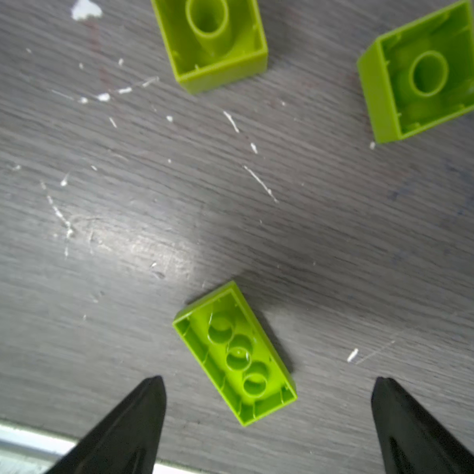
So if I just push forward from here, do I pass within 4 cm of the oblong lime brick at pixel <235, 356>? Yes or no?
Yes.
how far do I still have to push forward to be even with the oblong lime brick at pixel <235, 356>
3.0 cm.
